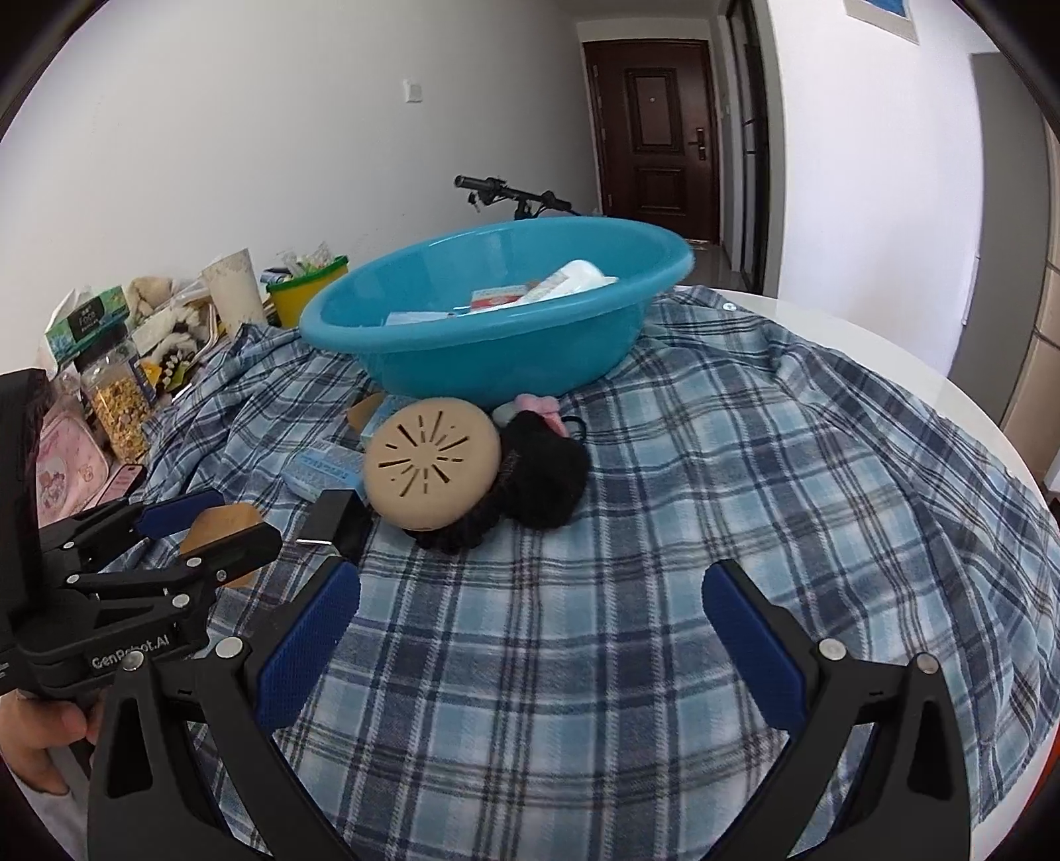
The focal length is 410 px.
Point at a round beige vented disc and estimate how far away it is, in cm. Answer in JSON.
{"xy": [432, 461], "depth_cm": 21.5}
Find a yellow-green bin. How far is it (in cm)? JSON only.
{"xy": [292, 297], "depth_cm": 53.0}
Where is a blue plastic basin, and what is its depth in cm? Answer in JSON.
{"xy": [542, 348], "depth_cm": 24.4}
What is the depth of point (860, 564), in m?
0.157
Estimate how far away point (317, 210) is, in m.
0.842
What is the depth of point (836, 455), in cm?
21.2
